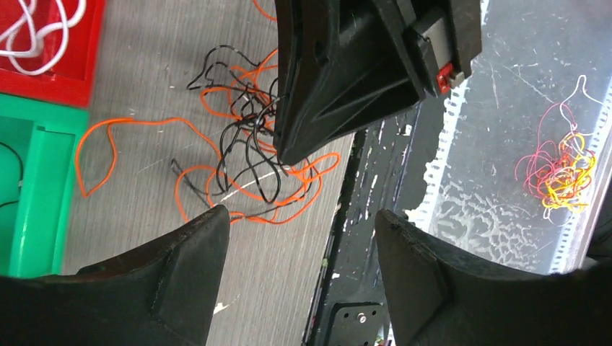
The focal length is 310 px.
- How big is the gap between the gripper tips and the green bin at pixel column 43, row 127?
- 14.8 centimeters.
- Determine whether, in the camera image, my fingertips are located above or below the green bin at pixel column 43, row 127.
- Below.
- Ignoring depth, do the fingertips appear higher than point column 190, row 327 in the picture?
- Yes.
